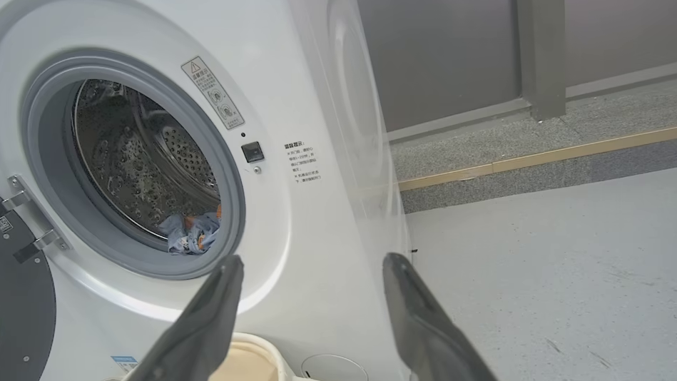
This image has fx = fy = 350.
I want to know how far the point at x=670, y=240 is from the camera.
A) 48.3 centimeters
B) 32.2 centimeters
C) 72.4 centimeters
C) 72.4 centimeters

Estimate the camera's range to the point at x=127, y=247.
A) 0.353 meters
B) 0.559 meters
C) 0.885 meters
B) 0.559 meters

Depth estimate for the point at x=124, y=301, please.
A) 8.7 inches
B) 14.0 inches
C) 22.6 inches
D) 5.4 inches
C) 22.6 inches

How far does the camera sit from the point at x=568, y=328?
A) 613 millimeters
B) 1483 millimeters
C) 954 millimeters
A) 613 millimeters

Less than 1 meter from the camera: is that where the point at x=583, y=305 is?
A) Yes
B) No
A) Yes

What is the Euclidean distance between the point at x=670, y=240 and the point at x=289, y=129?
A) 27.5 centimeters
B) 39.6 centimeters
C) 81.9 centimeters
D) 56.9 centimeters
C) 81.9 centimeters

